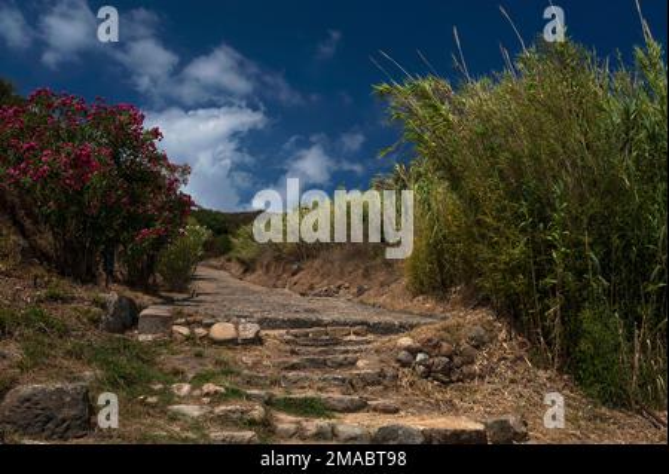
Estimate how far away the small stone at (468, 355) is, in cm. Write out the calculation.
Opposite edges: (466, 344), (466, 364)
Actual span ≈ 20.7 cm
Apparent span = 364 - 344 = 20 px
Focal length ≈ 710 px
Depth = focal length × actual span / apparent span = 710 × 20.7 / 20 = 734.9 cm
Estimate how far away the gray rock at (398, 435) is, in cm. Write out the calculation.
Opposite edges: (372, 437), (425, 437)
Actual span ≈ 37.9 cm
Apparent span = 425 - 372 = 53 px
Depth = focal length × actual span / apparent span = 710 × 37.9 / 53 = 507.7 cm
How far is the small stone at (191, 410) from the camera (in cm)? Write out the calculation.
Opposite edges: (167, 408), (208, 412)
Actual span ≈ 33.2 cm
Apparent span = √((208 - 167)² + (412 - 408)²) = 41 px
Depth = focal length × actual span / apparent span = 710 × 33.2 / 41 = 574.9 cm
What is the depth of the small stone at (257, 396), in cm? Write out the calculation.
Opposite edges: (245, 391), (272, 398)
Actual span ≈ 24.4 cm
Apparent span = √((272 - 245)² + (398 - 391)²) = 28 px
Depth = focal length × actual span / apparent span = 710 × 24.4 / 28 = 618.7 cm
